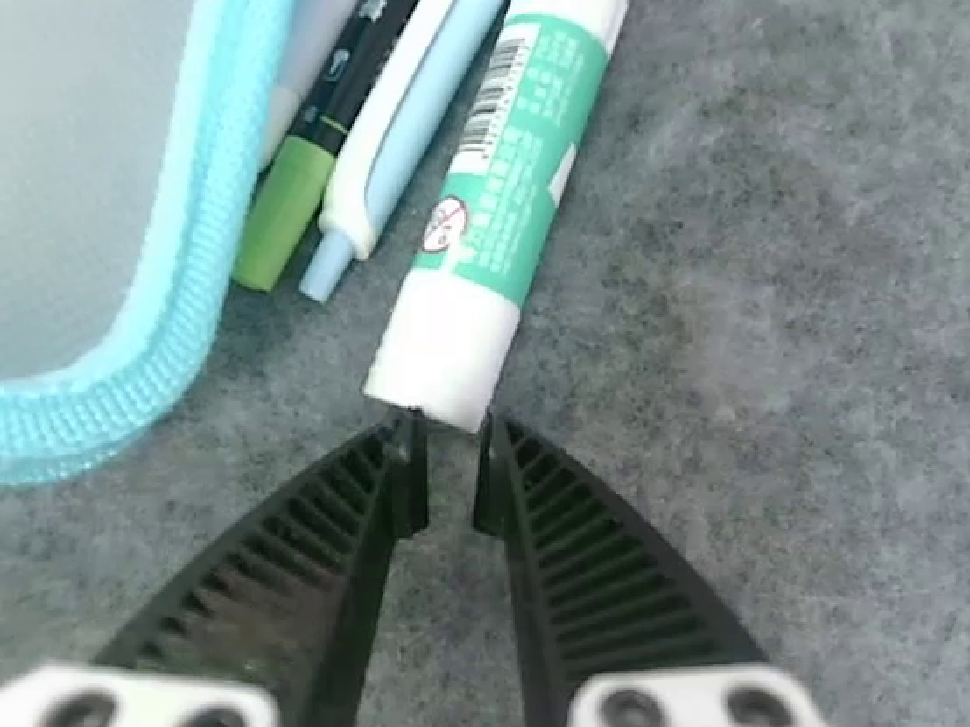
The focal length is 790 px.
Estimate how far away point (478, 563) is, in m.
0.134
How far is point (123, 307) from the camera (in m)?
0.125
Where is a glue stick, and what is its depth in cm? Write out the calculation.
Location: (503, 190)
Edges: (449, 166), (558, 206)
Span in pixels = √((558 - 449)² + (206 - 166)²) = 116 px
Physical span ≈ 2.0 cm
Depth = focal length × physical span / span in pixels = 790 × 2.0 / 116 = 13.6 cm
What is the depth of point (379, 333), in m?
0.137
